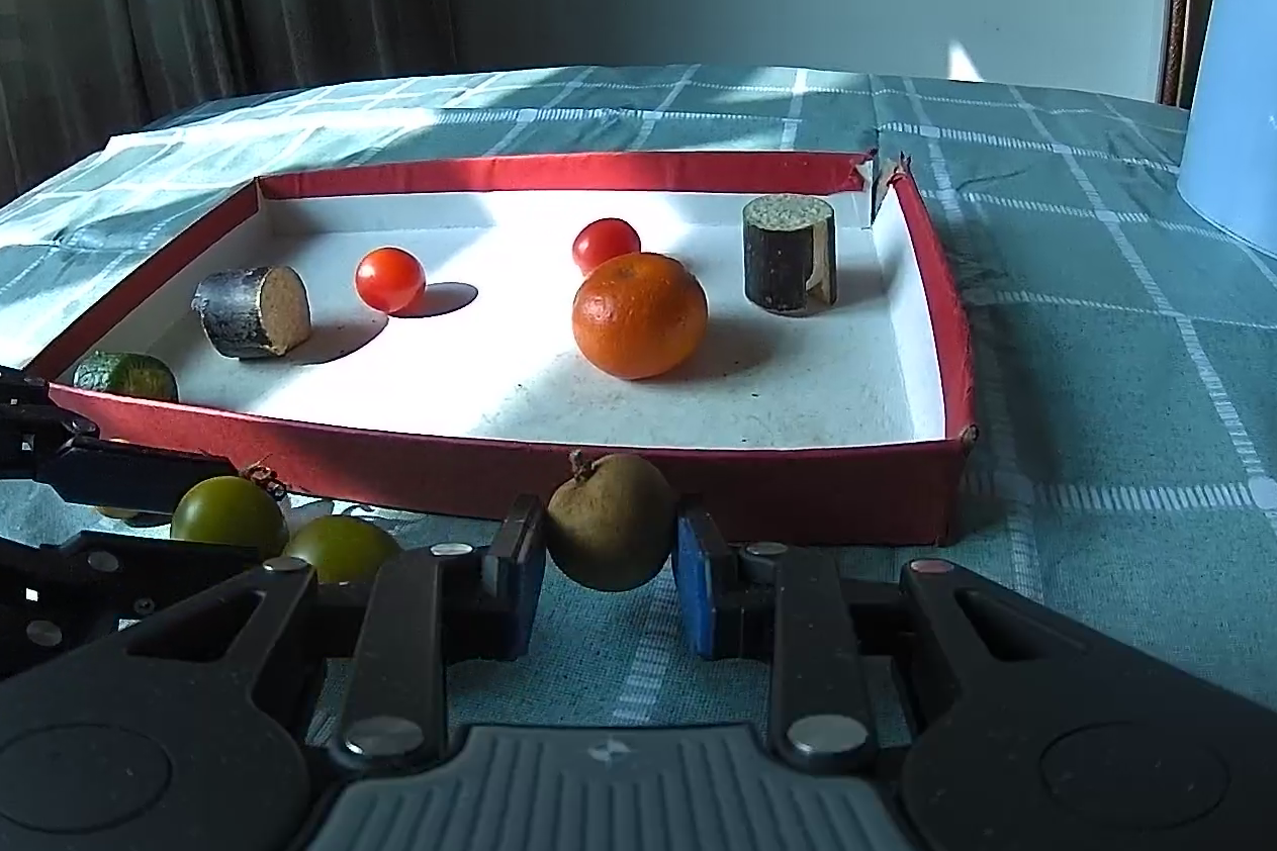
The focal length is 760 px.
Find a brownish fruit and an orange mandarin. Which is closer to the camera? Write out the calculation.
Brownish fruit: at (613, 535), depth ≈ 12.9 cm
Orange mandarin: at (641, 314), depth ≈ 23.3 cm
Comparison: 12.9 < 23.3
Answer: brownish fruit
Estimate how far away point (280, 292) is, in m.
0.266
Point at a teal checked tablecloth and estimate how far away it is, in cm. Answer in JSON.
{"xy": [1172, 469], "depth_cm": 17.9}
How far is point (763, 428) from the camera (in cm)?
22.1
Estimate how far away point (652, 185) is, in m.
0.333
